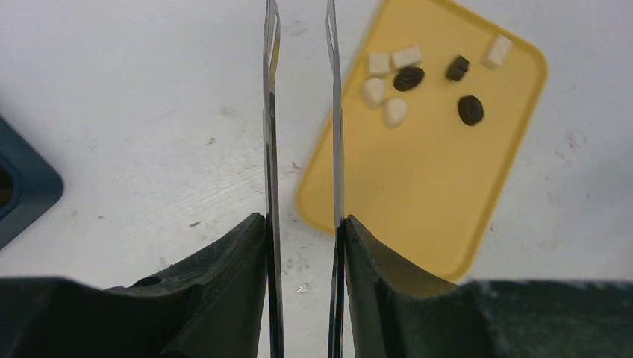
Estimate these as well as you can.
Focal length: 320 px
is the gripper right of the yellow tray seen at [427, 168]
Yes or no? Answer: No
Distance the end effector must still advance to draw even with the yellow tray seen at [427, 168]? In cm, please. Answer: 17.3 cm
